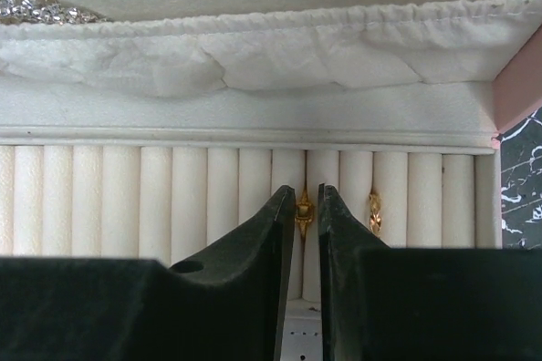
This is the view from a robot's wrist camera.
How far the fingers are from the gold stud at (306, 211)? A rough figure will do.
I'd put it at 1 centimetre.
